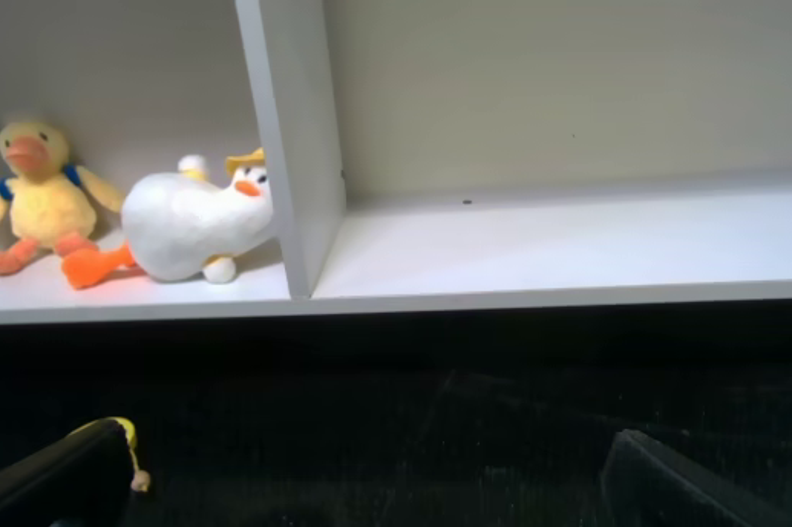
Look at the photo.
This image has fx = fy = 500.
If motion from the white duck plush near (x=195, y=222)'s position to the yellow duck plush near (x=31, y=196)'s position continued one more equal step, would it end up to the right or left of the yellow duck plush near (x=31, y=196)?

left

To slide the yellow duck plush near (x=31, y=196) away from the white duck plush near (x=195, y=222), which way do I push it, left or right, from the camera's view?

left

